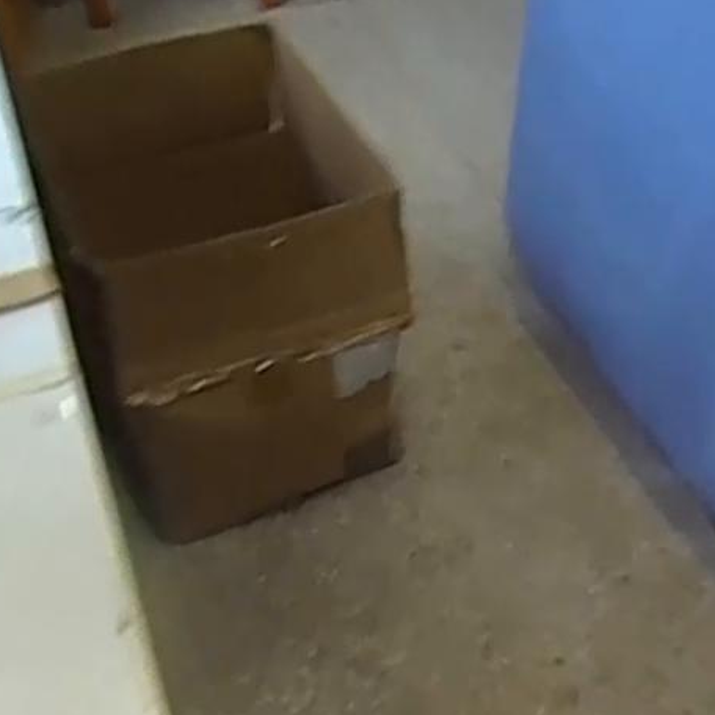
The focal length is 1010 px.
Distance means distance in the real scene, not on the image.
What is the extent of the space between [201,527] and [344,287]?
43.2cm

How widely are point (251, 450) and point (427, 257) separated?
1.811 feet

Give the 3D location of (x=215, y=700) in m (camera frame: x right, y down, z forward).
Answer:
(-0.154, 0.374, 1.115)

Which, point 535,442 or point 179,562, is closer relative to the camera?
point 179,562

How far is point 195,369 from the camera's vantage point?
1.079 meters

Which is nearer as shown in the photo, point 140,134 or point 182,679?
point 182,679

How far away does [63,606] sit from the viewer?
34.8 cm

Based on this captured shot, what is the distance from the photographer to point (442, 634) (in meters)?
1.180

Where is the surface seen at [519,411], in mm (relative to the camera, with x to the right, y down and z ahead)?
(229, 76, 1413)

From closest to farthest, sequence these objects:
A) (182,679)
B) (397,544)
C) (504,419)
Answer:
(182,679), (397,544), (504,419)

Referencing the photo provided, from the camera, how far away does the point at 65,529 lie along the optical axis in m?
0.367

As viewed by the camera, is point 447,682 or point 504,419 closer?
point 447,682

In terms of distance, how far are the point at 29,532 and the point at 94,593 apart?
37 mm

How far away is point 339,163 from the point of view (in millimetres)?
1134

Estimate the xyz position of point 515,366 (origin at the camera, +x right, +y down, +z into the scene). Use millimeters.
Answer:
(228, 13, 1452)

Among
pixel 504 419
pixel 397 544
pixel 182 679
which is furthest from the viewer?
pixel 504 419

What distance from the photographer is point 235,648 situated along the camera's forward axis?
116.1cm

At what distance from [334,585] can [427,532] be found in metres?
0.142

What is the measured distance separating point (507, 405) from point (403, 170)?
19.09 inches

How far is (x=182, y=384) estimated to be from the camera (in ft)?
3.579

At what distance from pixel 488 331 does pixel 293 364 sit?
42.4 centimetres

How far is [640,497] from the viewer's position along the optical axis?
4.307ft

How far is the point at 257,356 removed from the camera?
1105 millimetres
